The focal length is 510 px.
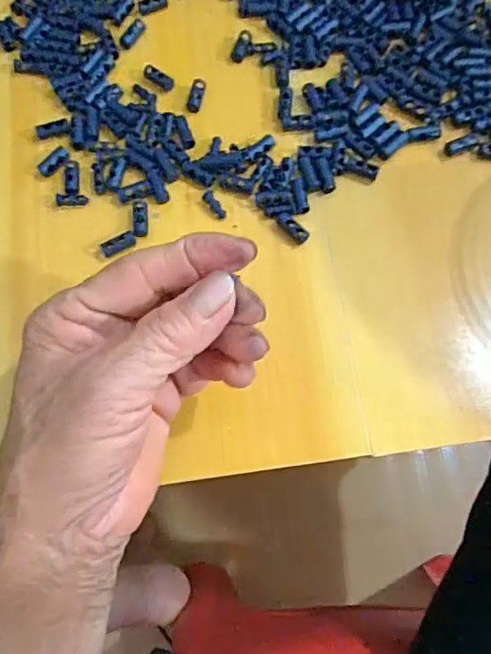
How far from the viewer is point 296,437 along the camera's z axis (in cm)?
24.2

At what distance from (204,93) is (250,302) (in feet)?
0.540

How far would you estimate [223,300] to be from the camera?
0.181 m

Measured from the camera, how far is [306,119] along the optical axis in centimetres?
28.7

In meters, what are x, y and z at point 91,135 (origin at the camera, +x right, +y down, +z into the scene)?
(-0.086, -0.107, 0.284)

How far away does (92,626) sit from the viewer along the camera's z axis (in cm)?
19.6

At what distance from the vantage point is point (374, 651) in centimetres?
40.3

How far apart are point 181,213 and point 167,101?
7.0 centimetres

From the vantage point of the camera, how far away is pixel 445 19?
0.304 metres

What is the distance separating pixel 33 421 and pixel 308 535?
0.588 meters

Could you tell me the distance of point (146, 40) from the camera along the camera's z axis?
12.05 inches

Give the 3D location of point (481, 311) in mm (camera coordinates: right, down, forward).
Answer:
(119, -8, 256)

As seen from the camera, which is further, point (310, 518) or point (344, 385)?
point (310, 518)

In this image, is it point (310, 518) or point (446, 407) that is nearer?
point (446, 407)

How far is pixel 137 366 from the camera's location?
0.550 feet

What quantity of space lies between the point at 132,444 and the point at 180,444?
7.1 cm

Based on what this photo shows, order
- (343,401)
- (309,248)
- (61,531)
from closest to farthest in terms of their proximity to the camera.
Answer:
(61,531) → (343,401) → (309,248)

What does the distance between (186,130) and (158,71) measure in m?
0.044

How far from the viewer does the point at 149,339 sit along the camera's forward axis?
17.2cm

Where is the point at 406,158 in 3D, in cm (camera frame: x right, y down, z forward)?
(8.9, -9.3, 28.1)

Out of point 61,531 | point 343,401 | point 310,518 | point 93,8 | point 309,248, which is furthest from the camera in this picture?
point 310,518

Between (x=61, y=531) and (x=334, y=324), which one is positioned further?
(x=334, y=324)

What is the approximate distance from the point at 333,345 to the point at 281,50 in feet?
0.594
